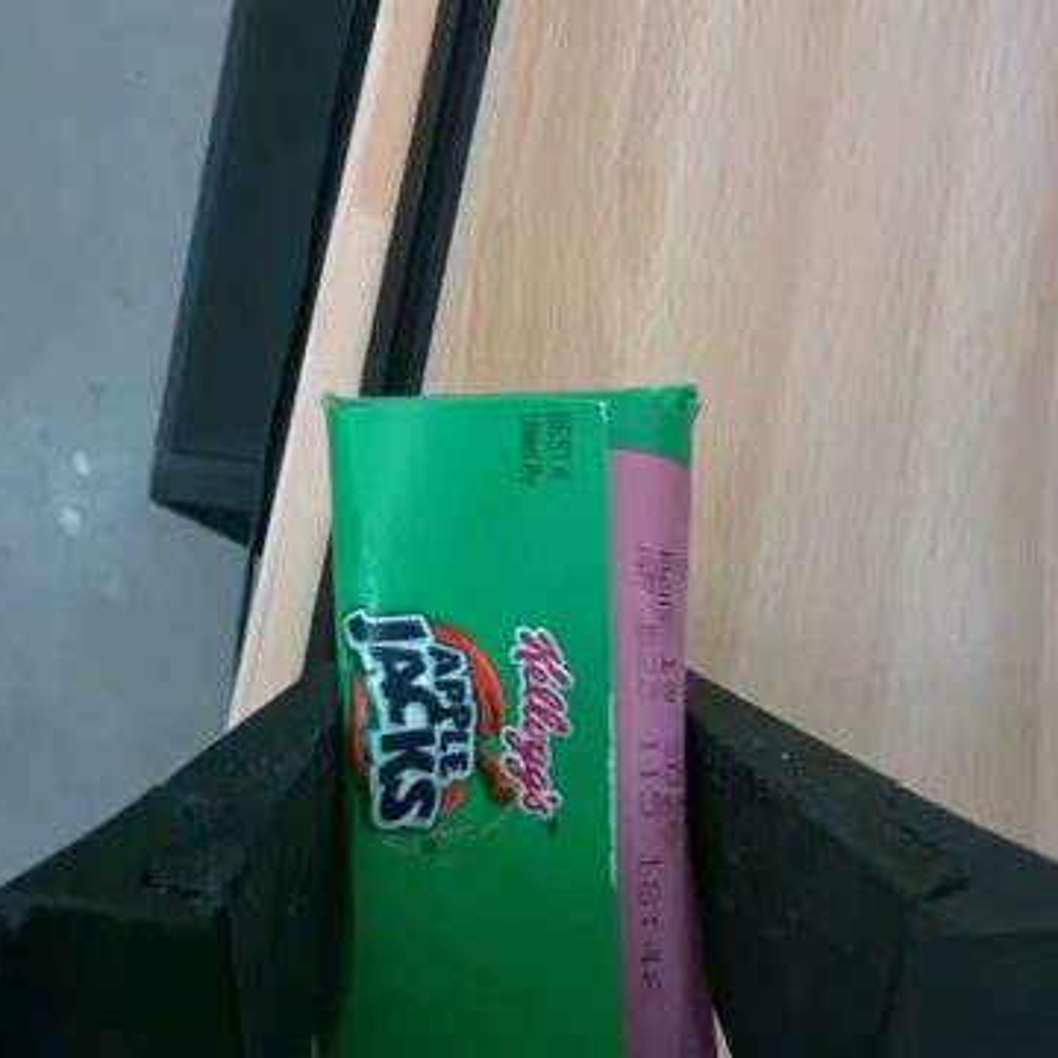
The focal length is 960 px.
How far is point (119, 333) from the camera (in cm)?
117.3
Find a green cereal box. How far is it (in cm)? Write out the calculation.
Position in the image: (512, 498)
Edge pixels: (348, 722), (683, 722)
Size in the image = 683 − 348 = 335 px
True size ≈ 3.0 cm
Depth = focal length × true size ÷ size in the image = 960 × 3.0 ÷ 335 = 8.6 cm
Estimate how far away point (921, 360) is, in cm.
20.5
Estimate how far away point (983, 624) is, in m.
0.197
